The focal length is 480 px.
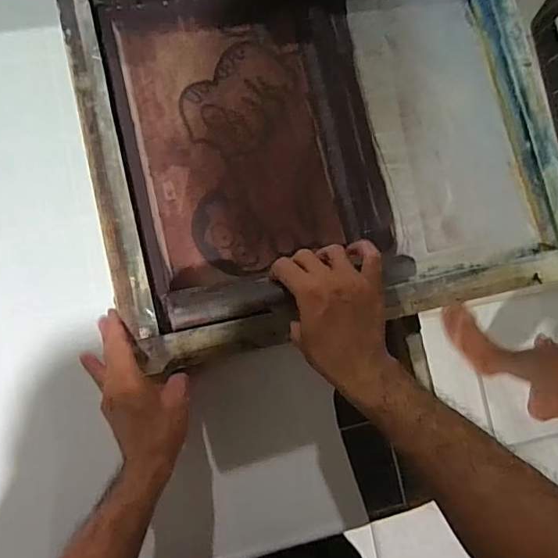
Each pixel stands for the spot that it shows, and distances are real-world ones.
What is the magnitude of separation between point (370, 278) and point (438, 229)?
21.8 cm

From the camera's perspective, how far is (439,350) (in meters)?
1.431

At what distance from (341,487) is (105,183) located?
1.418 ft

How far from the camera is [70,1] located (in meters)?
0.528

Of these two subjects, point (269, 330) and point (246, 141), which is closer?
point (269, 330)

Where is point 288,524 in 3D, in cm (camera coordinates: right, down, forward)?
(1.0, 27.7, 54.8)

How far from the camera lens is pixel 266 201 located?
58.3 centimetres

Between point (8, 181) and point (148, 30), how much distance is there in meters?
0.246

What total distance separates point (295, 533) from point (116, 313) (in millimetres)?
318

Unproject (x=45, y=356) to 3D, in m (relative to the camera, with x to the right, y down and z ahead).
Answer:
(-0.258, 0.086, 0.519)

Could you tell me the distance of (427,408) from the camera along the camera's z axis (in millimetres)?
379

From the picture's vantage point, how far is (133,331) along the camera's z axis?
0.492 metres

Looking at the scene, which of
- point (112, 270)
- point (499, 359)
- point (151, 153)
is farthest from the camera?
point (499, 359)

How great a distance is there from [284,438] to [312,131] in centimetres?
37.4

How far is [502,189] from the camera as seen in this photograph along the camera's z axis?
0.652 m

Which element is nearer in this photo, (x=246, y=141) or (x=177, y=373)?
(x=177, y=373)

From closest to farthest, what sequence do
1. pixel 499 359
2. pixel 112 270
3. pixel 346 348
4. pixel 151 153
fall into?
1. pixel 346 348
2. pixel 112 270
3. pixel 151 153
4. pixel 499 359

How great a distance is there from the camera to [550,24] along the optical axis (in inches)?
58.99

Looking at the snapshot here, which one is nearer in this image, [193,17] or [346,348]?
[346,348]

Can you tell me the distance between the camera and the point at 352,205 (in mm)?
604

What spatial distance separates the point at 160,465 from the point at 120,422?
5.5 centimetres

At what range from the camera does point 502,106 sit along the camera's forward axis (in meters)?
0.653

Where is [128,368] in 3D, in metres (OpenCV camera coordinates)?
(-0.145, 0.086, 0.456)
